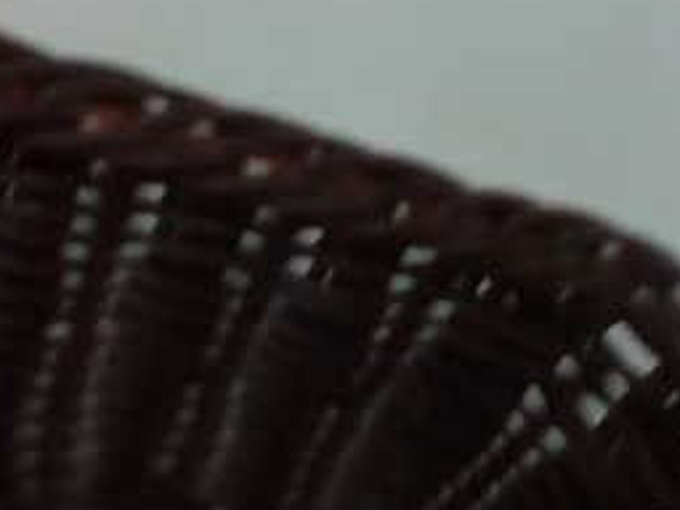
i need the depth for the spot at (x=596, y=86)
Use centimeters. Maybe 39.8 centimeters.
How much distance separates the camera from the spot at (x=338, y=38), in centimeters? 38.1 centimeters, roughly.
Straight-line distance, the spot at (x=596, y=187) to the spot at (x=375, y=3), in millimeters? That's roughly 70 millimeters.
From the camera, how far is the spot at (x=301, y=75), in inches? 14.6 inches.
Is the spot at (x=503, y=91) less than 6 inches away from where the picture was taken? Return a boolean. false
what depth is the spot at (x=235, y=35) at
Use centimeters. Around 37.3 centimeters.
